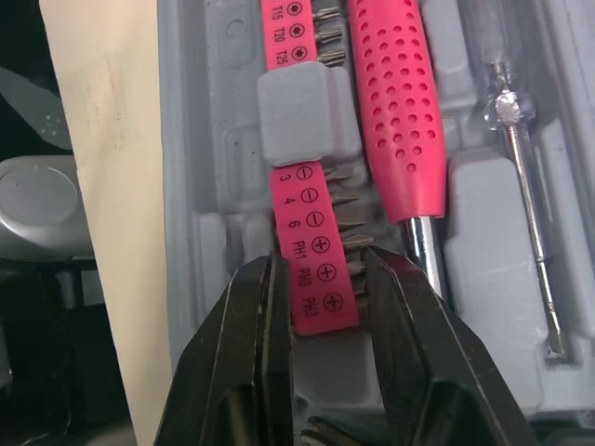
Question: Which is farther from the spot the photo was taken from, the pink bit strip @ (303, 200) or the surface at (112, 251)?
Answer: The surface at (112, 251)

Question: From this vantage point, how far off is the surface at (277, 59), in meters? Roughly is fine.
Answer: 0.11 meters

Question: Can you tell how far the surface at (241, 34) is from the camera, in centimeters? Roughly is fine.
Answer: 13 centimeters

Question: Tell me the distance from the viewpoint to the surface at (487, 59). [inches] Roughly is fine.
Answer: 4 inches

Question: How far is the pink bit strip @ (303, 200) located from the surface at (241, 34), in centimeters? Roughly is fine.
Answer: 7 centimeters

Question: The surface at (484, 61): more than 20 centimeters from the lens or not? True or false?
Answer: False

